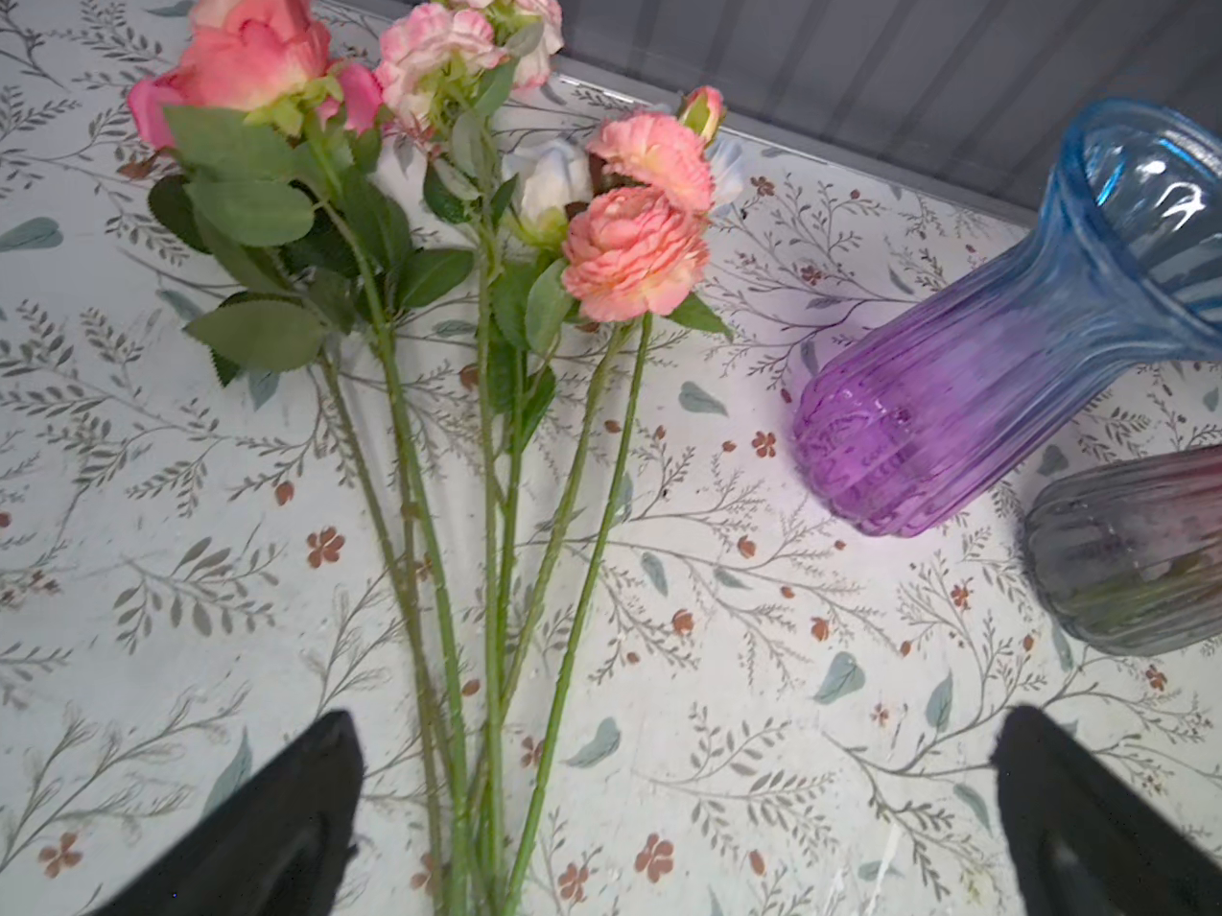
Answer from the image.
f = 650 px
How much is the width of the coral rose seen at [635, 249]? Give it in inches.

2.9 inches

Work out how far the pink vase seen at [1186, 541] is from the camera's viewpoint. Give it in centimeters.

31.6 centimeters

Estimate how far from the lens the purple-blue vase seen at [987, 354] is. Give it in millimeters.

265 millimeters

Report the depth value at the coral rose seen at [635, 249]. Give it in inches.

12.5 inches

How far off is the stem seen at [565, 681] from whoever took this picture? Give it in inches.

11.2 inches

